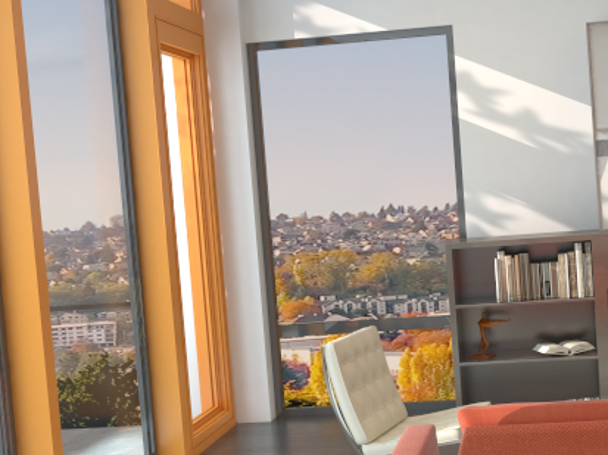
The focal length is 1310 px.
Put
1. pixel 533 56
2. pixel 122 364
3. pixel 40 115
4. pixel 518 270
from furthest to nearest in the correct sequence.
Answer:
1. pixel 533 56
2. pixel 518 270
3. pixel 122 364
4. pixel 40 115

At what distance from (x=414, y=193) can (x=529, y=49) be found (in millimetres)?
1222

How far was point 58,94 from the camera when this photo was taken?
6.65 metres

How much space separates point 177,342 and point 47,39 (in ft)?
6.59

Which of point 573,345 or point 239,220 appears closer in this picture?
point 573,345

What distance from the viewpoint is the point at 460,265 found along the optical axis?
8.59 metres

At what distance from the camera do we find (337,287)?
898cm

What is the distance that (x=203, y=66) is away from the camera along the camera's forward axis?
876 centimetres

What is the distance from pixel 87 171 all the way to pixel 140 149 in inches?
27.0

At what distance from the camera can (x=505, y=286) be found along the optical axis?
8.07 meters

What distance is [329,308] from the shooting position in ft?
29.5

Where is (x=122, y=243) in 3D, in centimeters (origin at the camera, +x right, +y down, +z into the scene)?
(-102, 9, 745)

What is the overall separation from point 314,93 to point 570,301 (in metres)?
2.31

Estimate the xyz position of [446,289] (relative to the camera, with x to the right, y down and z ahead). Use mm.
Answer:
(973, 421, 8843)

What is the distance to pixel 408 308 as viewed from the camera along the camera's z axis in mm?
8892

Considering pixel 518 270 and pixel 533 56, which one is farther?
pixel 533 56

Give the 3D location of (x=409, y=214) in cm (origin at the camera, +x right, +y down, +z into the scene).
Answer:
(72, -9, 887)

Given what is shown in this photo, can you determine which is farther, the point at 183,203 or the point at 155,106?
the point at 183,203

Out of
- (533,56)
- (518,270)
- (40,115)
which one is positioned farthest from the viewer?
(533,56)

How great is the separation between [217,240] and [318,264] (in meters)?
0.74

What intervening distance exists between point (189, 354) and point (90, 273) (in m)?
1.53

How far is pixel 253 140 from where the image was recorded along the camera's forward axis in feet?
29.5

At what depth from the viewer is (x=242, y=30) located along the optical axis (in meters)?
8.89
